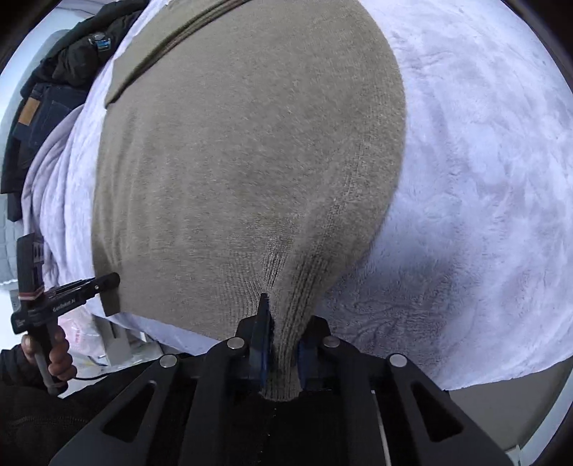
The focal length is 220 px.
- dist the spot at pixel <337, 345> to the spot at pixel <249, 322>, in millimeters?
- Somewhere around 42 millimeters.
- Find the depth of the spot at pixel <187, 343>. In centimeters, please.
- Maybe 16.0 centimeters.
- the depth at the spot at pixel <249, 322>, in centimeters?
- 9.7 centimeters from the camera.
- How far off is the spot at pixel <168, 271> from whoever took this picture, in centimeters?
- The spot at pixel <168, 271> sits about 16.3 centimeters away.
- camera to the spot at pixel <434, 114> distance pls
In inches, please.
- About 3.3 inches from the camera.
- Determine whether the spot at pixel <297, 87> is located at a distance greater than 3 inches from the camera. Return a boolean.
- true
